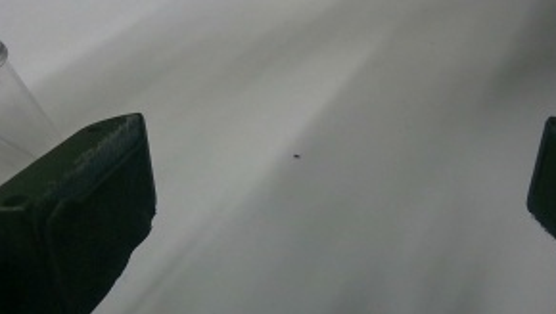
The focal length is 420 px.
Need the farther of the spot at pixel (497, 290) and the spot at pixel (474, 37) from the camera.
The spot at pixel (474, 37)
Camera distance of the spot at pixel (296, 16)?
Approx. 0.28 m
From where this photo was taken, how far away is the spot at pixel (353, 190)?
Approx. 0.17 m
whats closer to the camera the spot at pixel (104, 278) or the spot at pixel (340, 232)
The spot at pixel (104, 278)
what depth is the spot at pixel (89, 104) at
Approx. 0.24 m
